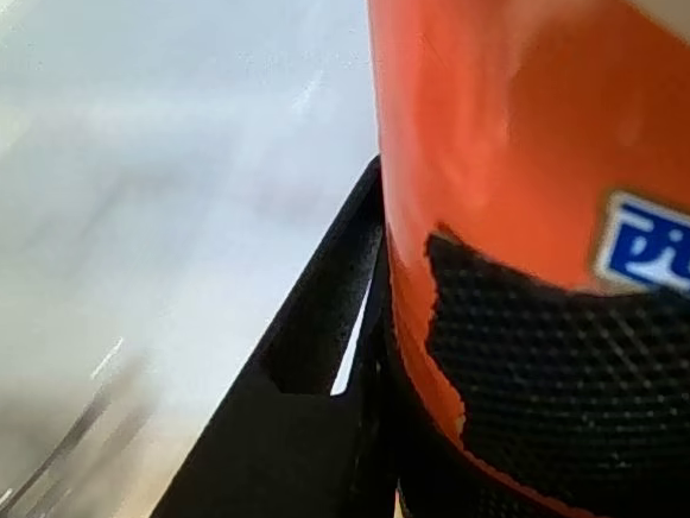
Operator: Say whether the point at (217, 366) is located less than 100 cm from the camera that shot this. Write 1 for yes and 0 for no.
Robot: 1
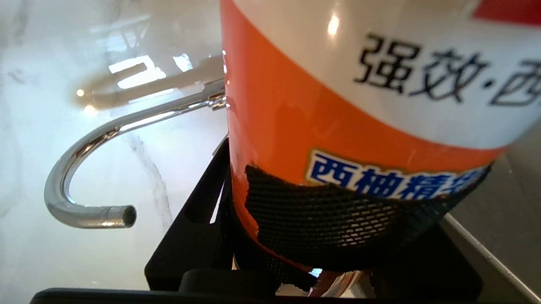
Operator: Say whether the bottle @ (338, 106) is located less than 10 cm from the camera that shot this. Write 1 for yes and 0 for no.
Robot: 1
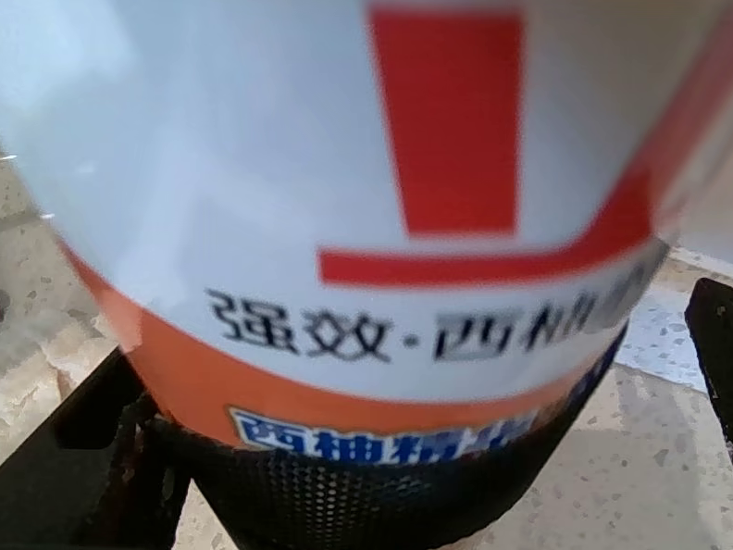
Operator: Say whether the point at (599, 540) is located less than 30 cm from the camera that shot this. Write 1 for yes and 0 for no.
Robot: 1
